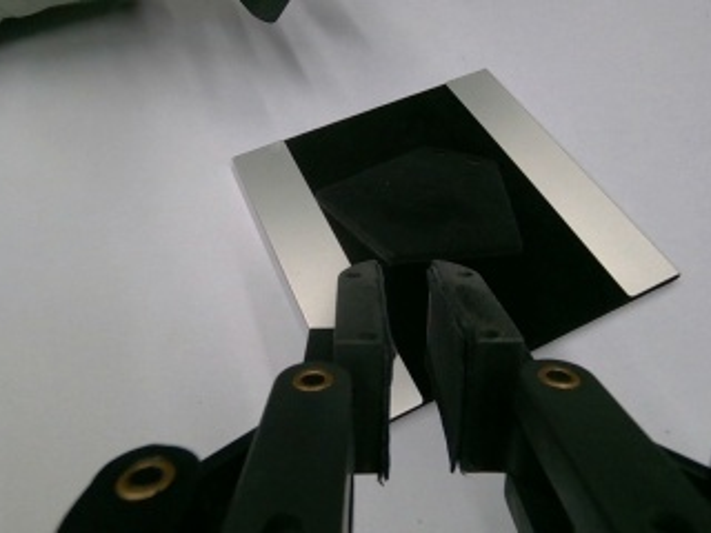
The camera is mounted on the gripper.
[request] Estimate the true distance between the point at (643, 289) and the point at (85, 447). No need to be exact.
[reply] 9 in
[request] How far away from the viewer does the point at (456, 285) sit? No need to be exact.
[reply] 4 in
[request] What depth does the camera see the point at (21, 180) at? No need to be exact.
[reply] 10 in
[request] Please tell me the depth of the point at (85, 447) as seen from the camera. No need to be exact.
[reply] 7 in
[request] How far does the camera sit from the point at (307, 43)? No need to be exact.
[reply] 12 in
